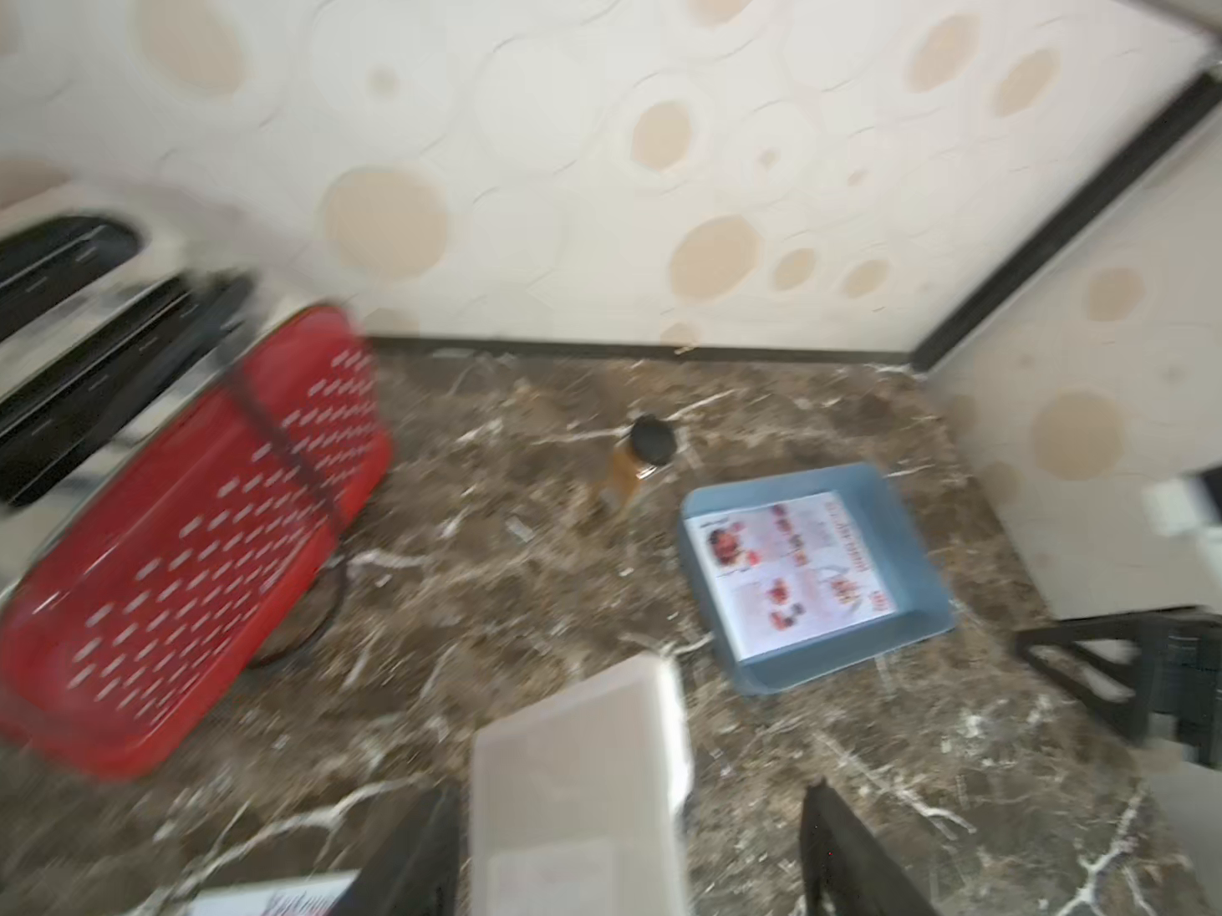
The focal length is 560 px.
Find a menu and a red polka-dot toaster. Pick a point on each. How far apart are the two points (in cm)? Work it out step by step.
Menu: at (786, 565), depth ≈ 57.6 cm
Red polka-dot toaster: at (90, 512), depth ≈ 23.2 cm
Difference in the image plane ≈ 39.0 cm
Depth difference = 57.6 - 23.2 = 34.4 cm
Straight-line distance = √(difference in the image plane² + depth difference²) = √(39.0² + 34.4²) = 52.0 cm
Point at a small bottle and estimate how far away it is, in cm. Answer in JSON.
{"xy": [647, 450], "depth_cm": 45.7}
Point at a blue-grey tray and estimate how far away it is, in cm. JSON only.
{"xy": [770, 673], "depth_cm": 51.6}
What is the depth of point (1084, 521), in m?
0.705
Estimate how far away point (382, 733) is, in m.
0.397
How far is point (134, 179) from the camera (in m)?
0.403
